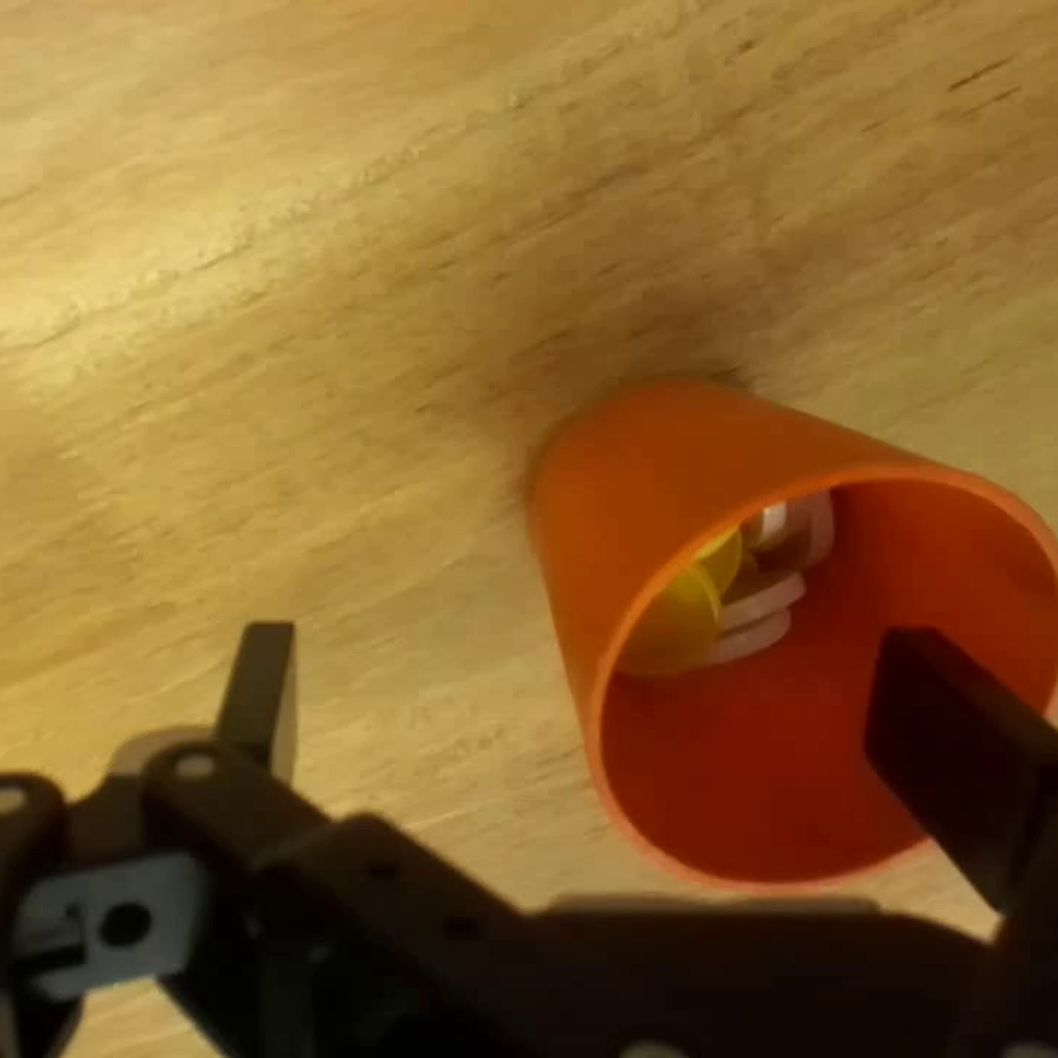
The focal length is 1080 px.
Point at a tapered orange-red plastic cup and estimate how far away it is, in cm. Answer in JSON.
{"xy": [733, 776], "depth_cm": 19.6}
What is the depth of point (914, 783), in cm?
14.8
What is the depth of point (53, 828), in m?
0.10
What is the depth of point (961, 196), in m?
0.22
